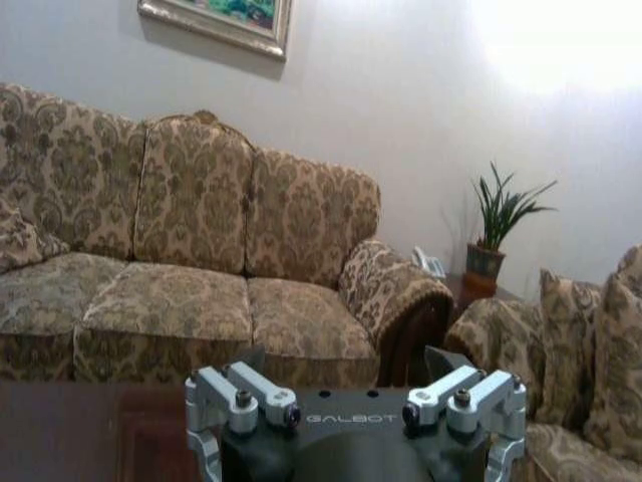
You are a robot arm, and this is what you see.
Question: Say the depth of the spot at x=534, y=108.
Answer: 2.54 m

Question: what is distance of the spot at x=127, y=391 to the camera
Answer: 0.75 m

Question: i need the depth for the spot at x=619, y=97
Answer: 2.50 m

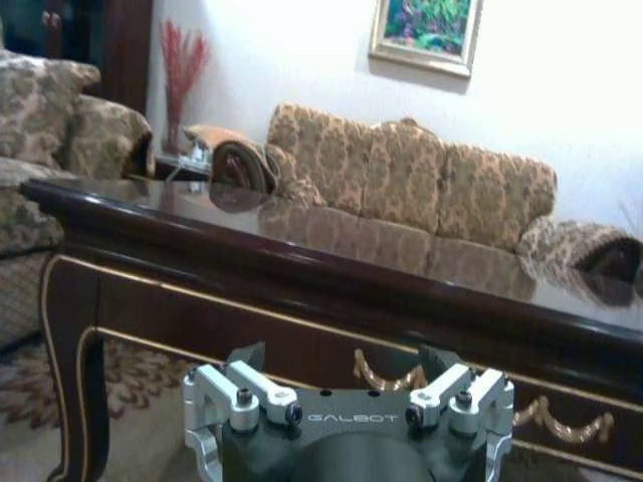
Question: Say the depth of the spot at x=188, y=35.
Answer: 2.72 m

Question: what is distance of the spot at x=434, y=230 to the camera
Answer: 2.21 m

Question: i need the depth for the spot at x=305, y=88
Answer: 2.67 m

